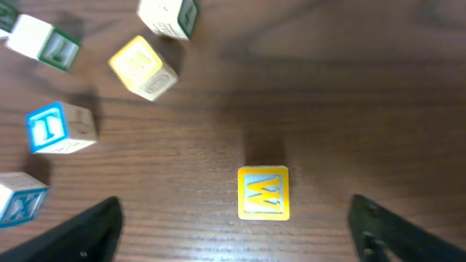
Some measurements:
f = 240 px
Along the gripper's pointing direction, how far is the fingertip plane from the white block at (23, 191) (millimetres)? about 70 millimetres
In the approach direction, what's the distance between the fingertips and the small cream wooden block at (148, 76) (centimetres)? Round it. about 9 centimetres
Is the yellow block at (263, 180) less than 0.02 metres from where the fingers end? nope
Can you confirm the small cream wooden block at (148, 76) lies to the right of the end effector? nope
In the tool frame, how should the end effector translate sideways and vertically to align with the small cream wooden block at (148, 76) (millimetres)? left 57 millimetres / up 37 millimetres
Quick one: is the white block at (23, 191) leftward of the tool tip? yep
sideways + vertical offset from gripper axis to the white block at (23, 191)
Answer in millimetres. left 158 millimetres / down 46 millimetres
